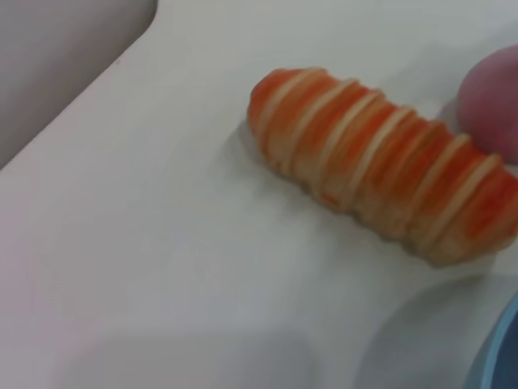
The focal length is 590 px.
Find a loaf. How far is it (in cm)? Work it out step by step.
Location: (388, 178)
Opposite edges: (251, 94), (516, 235)
Span in the image = √((516 − 251)² + (235 − 94)²) = 300 px
Actual span ≈ 14.4 cm
Distance from the camera = focal length × actual span ÷ span in the image = 590 × 14.4 ÷ 300 = 28.3 cm
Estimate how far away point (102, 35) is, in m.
0.380
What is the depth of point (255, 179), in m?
0.312
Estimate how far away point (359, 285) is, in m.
0.277
